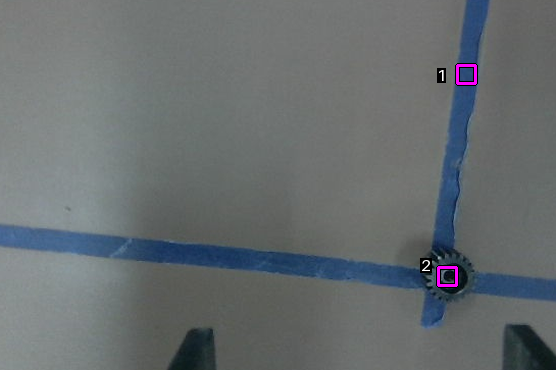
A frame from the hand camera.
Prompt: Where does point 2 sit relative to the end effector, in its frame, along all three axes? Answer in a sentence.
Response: Move 1.7 inches right, 0.2 inches up and 1.9 inches forward.

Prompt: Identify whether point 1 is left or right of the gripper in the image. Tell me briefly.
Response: Right, that's it.

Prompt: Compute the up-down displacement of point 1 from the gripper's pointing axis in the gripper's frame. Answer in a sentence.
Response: Nudge it 3.6 inches up.

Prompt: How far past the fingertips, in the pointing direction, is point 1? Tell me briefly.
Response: 2.2 inches forward.

